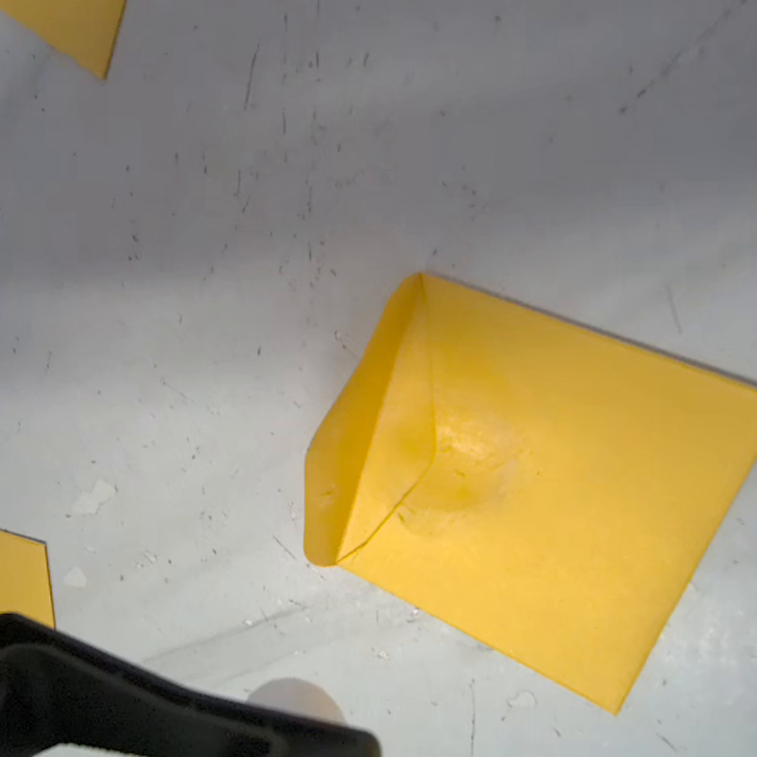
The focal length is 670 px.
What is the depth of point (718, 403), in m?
0.19
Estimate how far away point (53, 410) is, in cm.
33.1
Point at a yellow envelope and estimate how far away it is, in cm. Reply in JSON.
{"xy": [532, 462], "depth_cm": 22.4}
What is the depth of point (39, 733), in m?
0.13
